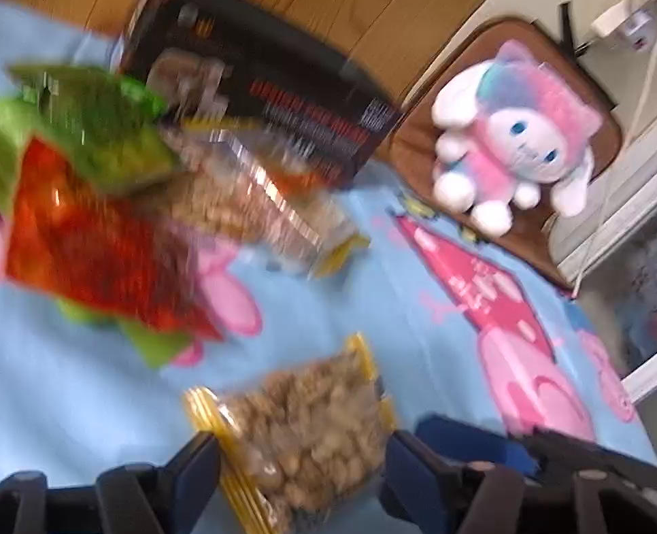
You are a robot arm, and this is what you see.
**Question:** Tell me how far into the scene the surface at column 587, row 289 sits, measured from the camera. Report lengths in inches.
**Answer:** Close to 30.9 in.

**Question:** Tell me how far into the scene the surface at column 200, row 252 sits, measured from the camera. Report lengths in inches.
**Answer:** Close to 9.1 in.

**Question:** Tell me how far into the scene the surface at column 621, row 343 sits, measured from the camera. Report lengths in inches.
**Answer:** Close to 27.8 in.

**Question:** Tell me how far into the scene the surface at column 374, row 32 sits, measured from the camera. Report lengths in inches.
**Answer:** Close to 19.7 in.

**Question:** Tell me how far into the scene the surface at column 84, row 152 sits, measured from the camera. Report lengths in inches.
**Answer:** Close to 7.3 in.

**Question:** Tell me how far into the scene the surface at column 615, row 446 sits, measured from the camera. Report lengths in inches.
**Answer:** Close to 16.2 in.

